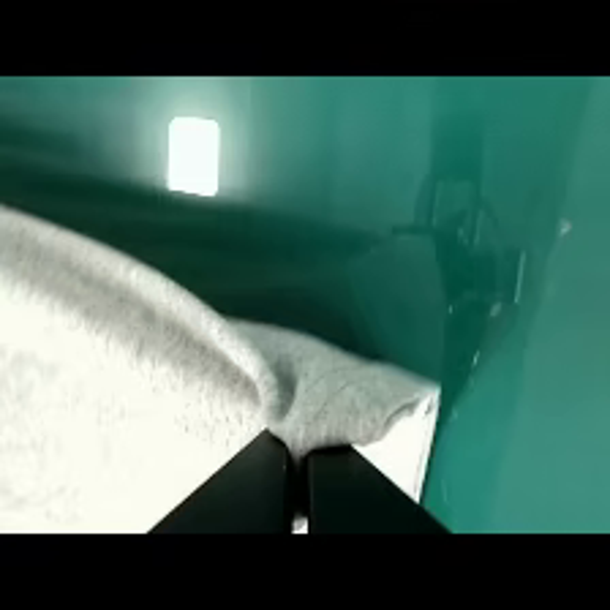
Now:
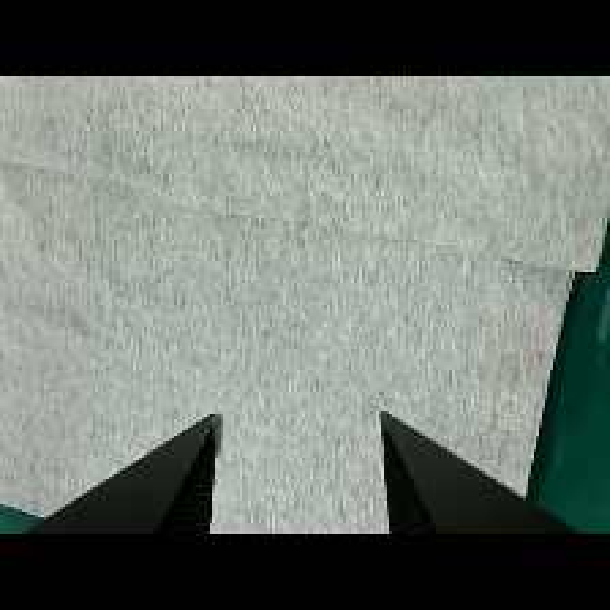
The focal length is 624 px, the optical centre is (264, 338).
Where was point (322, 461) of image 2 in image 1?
out of view
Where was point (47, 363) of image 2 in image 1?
out of view
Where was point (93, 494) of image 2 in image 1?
on the gripper
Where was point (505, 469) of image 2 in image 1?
out of view
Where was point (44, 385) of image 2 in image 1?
out of view
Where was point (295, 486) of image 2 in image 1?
out of view
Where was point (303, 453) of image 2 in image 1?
out of view
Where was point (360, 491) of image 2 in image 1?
out of view
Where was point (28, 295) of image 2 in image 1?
out of view
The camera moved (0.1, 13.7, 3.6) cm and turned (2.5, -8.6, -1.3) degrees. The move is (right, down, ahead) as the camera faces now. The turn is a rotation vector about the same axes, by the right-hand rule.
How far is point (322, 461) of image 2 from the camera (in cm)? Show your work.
In image 1: out of view, so can't triangulate
Depth by eye ≈ 31.8 cm
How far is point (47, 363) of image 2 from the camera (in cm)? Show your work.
In image 1: out of view, so can't triangulate
Depth by eye ≈ 37.3 cm
